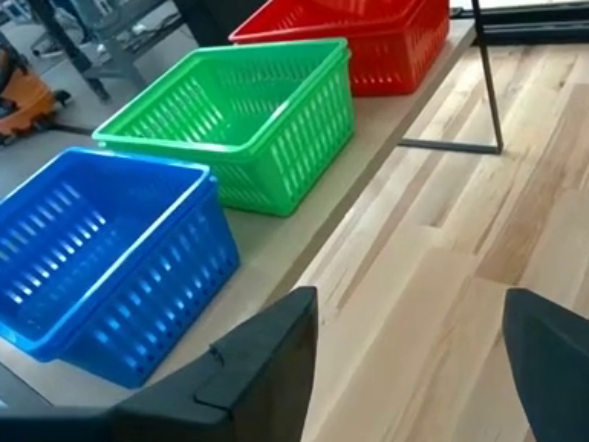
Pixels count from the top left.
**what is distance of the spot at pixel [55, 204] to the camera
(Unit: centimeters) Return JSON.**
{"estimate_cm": 34.8}

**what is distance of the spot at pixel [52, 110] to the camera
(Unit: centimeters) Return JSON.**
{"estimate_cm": 371.7}

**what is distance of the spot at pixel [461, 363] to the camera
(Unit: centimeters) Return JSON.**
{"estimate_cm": 34.7}

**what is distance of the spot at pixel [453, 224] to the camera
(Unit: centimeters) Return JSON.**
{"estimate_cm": 44.8}

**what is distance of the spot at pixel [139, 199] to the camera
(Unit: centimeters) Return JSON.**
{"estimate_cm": 32.5}

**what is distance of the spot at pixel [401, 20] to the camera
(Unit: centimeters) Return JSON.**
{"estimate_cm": 32.7}

